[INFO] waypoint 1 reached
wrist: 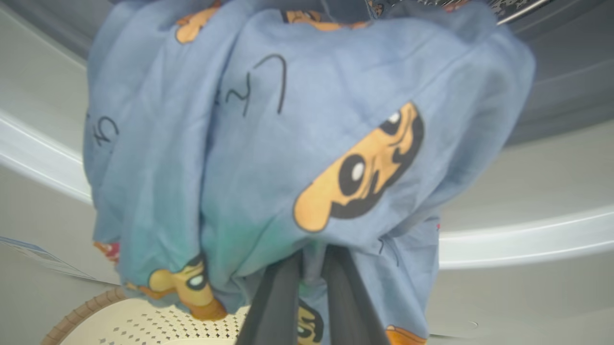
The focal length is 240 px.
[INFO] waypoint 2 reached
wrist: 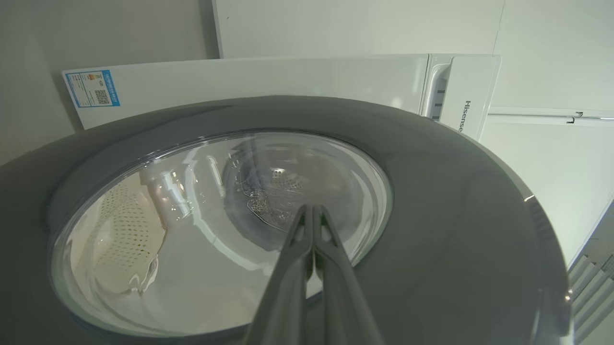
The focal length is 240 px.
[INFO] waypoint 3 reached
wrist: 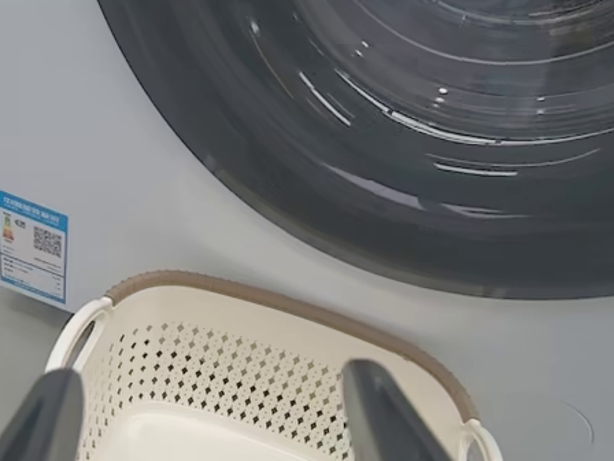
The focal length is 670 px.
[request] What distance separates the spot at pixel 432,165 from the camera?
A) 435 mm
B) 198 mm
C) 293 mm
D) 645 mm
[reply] A) 435 mm
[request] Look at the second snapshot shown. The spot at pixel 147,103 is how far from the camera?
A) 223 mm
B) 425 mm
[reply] B) 425 mm
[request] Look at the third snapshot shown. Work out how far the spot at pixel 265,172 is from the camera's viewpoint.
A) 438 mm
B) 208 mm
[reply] A) 438 mm
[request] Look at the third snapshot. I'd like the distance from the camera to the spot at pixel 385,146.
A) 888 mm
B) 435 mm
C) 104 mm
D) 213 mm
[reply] B) 435 mm
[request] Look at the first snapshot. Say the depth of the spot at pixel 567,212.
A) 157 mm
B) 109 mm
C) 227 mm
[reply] A) 157 mm
